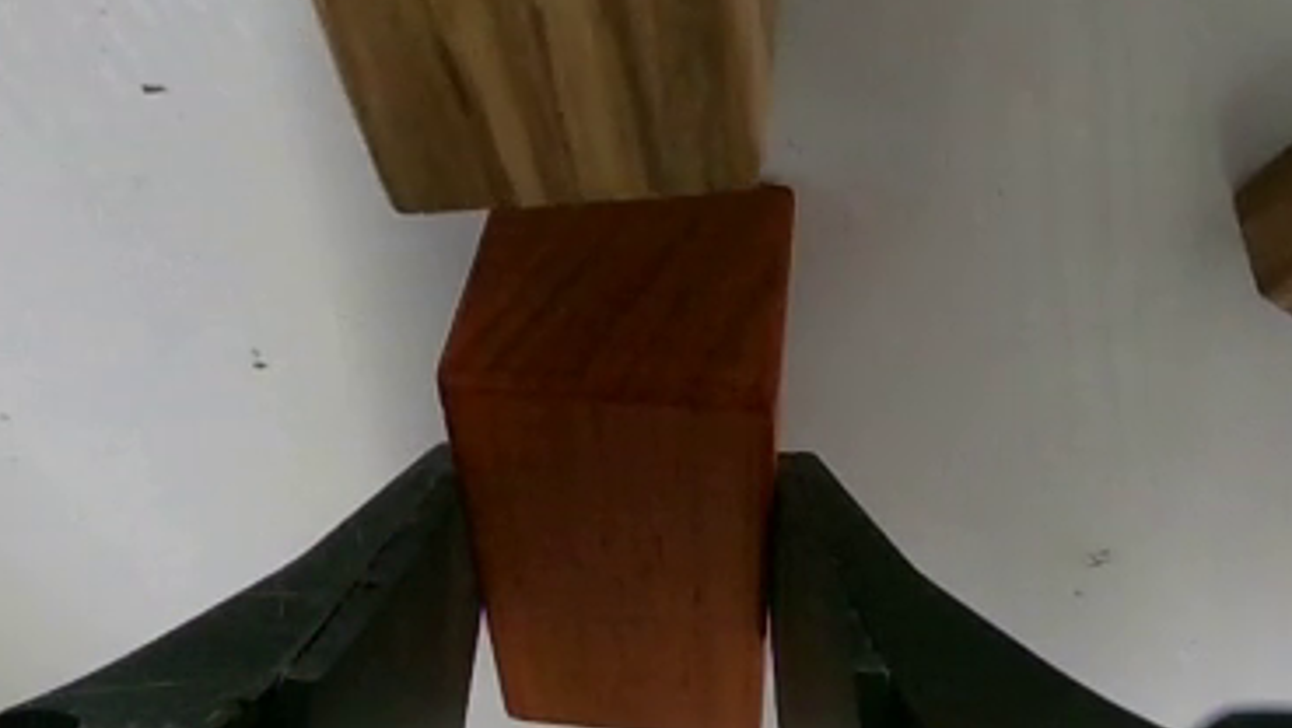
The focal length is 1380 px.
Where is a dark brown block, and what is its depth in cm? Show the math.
Pixel: (614, 351)
Edges: (452, 446), (773, 466)
Span in pixels = √((773 − 452)² + (466 − 446)²) = 322 px
True span ≈ 2.9 cm
Depth = focal length × true span / span in pixels = 1380 × 2.9 / 322 = 12.4 cm
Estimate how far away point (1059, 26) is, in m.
0.122
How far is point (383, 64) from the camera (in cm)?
9.7
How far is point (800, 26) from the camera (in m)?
0.125
